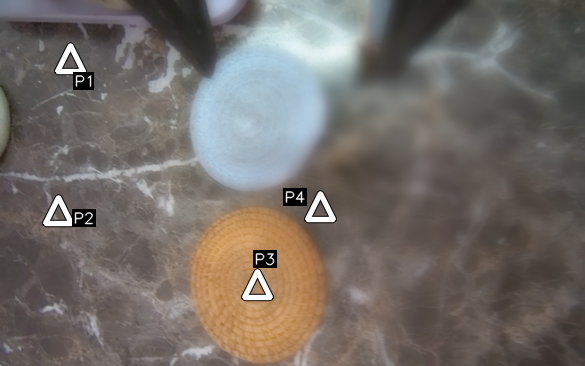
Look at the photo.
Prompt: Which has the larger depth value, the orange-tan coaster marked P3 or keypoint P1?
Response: Keypoint P1 lies farther out.

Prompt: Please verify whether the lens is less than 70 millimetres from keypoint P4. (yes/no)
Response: No.

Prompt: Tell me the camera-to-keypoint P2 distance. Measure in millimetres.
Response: Keypoint P2 sits about 192 millimetres away.

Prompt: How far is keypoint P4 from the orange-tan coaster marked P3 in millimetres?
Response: Around 72 millimetres, point to point.

